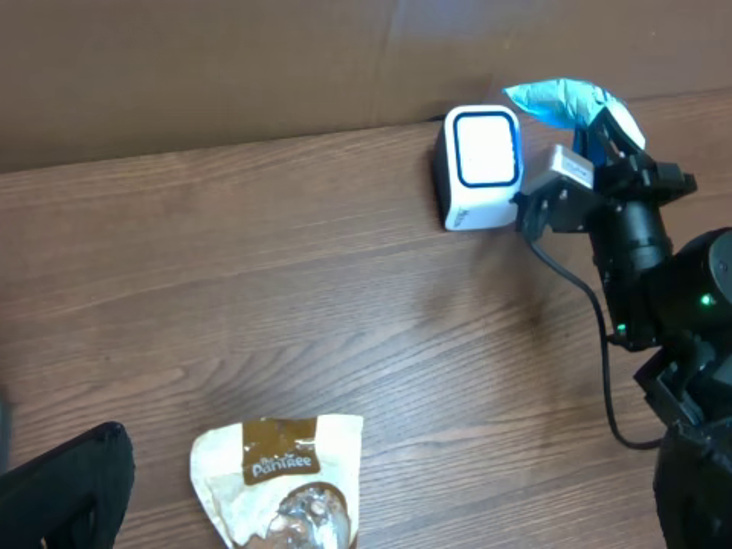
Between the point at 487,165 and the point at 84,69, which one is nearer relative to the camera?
the point at 84,69

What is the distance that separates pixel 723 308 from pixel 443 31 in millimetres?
380

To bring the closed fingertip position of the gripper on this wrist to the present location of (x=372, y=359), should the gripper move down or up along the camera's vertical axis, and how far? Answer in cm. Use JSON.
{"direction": "down", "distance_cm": 5.7}

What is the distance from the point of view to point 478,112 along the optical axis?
0.55 m

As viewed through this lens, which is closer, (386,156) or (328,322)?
(328,322)

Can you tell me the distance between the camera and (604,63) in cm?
61.5

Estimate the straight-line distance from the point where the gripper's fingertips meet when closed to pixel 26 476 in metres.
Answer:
0.06

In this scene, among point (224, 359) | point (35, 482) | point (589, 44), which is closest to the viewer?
point (35, 482)

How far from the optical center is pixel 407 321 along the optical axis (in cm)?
55.0

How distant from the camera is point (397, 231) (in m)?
0.59

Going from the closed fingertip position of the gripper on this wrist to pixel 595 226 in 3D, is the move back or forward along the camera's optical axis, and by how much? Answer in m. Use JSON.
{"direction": "forward", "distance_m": 0.312}

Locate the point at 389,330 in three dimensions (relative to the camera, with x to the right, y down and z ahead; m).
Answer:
(0.027, 0.061, 0.545)

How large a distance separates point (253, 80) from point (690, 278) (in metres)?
0.45

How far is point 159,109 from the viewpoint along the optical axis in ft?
1.78

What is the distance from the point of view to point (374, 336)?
540mm

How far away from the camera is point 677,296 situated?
331mm

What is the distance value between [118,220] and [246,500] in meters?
0.33

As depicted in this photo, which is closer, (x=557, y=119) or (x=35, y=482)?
(x=35, y=482)

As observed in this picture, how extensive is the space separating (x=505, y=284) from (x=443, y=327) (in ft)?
0.31

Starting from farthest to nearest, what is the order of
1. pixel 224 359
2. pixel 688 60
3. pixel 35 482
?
pixel 688 60 > pixel 224 359 > pixel 35 482

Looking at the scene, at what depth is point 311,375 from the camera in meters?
0.52

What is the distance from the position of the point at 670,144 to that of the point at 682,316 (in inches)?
18.39

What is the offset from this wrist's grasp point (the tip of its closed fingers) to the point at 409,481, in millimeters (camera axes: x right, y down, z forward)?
(40, 173, 397)

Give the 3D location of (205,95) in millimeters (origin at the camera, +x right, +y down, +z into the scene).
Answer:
(-171, -191, 535)

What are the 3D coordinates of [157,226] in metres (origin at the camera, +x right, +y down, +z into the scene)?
(-0.230, -0.053, 0.558)

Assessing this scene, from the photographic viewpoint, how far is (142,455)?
1.560 feet

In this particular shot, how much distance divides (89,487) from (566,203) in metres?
0.36
